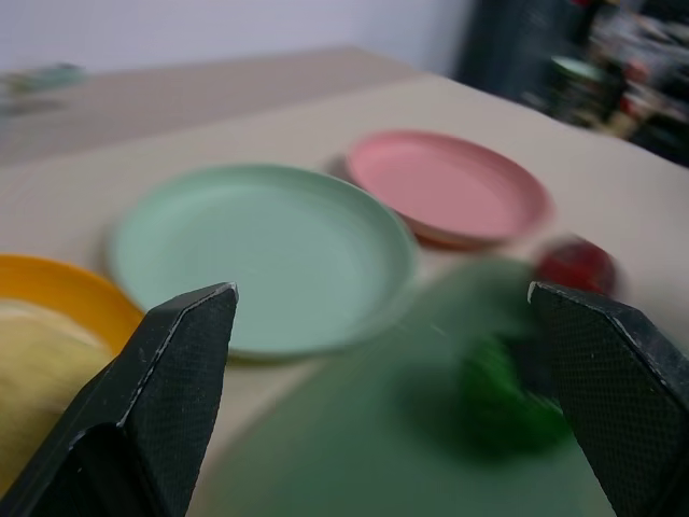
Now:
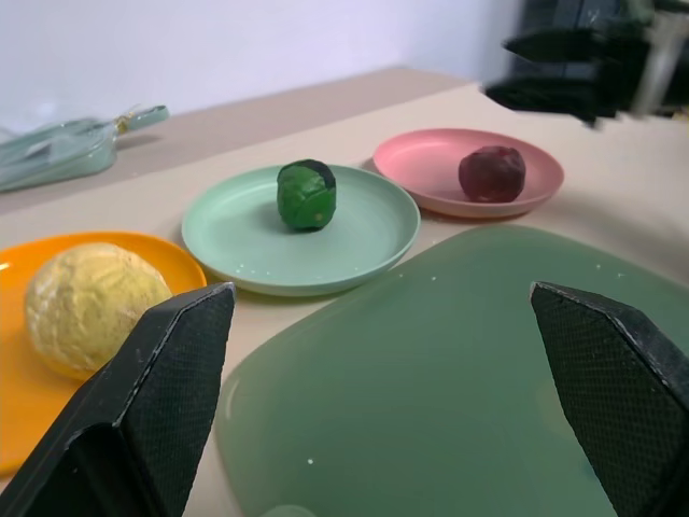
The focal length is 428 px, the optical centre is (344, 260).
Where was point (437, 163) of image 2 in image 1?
[413, 172]
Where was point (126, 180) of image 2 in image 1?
[19, 164]
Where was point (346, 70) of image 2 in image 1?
[294, 43]
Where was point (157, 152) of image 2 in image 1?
[64, 126]
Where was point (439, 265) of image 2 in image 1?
[439, 312]
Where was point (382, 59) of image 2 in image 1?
[334, 36]
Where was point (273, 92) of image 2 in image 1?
[211, 59]
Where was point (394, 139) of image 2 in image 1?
[366, 140]
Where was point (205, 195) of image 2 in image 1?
[140, 204]
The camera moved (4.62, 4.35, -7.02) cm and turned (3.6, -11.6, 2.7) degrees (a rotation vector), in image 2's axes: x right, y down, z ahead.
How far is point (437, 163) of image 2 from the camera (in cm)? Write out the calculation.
In image 1: (413, 172)
Lens distortion: small
Without the rotation = (413, 172) rotated by (-3.6, 11.6, -2.7) degrees = (501, 190)
Disparity in x = 501 − 437 = 64 px
Pixels from centre = 501 − 344 = 157 px
Depth = (focal length × move right − pixels from centre × move ahead) / disparity = (428 × 4.62 − 157 × (-7.02)) / 64 = (1977.36 − (-1102.14)) / 64 = 3079.5 / 64 = 48.1 cm
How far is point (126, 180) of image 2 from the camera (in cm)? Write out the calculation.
In image 1: (19, 164)
Lens distortion: small
Without the rotation = (19, 164) rotated by (-3.6, 11.6, -2.7) degrees = (138, 213)
Disparity in y = 213 − 180 = 33 px
Pixels from centre = 213 − 260 = -47 px
Depth = (focal length × move down − pixels from centre × move ahead) / disparity = (428 × 4.35 − (-47) × (-7.02)) / 33 = (1861.8 − 329.94) / 33 = 1531.86 / 33 = 46.4 cm
